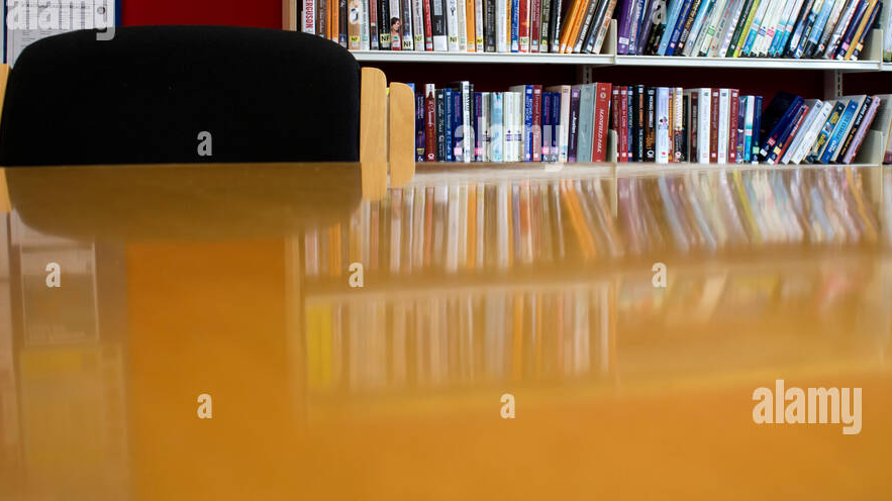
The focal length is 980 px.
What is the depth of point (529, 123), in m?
3.40
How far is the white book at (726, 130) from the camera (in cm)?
359.4
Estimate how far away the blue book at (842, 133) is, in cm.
370.7
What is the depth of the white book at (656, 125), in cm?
349.6
